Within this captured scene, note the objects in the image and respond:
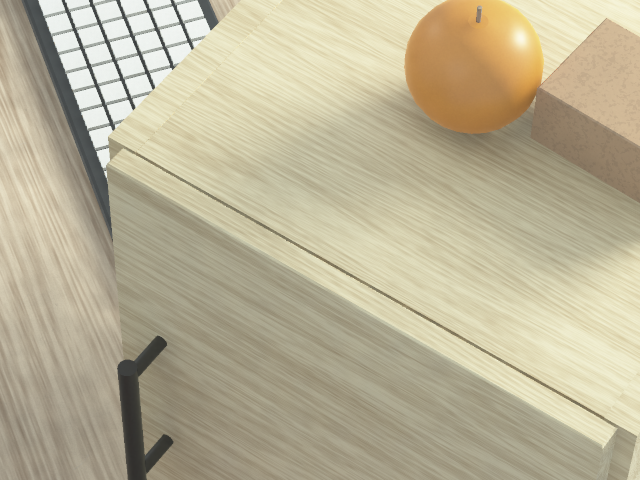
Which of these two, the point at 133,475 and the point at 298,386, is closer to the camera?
the point at 298,386

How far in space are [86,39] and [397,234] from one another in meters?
0.602

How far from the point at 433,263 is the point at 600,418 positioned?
0.118 m

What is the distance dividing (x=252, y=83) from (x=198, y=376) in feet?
0.569

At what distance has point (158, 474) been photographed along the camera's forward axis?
1.427 metres

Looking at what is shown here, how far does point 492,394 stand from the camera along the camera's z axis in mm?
1135

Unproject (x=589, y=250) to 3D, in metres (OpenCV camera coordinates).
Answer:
(0.134, 0.005, 1.178)

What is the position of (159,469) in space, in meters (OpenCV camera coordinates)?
(-0.096, 0.138, 1.421)

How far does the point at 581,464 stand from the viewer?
1.130 metres

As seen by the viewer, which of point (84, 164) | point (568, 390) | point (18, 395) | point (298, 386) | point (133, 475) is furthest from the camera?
point (84, 164)

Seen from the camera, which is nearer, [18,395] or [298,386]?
[298,386]

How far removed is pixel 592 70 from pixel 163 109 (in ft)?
0.727

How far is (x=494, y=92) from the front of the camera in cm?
117.7

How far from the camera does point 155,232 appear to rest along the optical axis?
122.4cm

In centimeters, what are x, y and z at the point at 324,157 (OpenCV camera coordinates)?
(0.2, -4.2, 121.1)

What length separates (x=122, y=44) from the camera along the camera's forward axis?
5.661 ft

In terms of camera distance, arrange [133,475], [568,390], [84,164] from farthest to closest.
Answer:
[84,164], [133,475], [568,390]

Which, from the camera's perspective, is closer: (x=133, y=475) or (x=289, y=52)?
(x=289, y=52)

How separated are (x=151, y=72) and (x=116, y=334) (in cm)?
22.2

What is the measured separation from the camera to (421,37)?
1.189m

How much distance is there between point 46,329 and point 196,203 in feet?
1.402

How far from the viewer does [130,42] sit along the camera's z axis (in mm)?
1727

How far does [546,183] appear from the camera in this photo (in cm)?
120.3
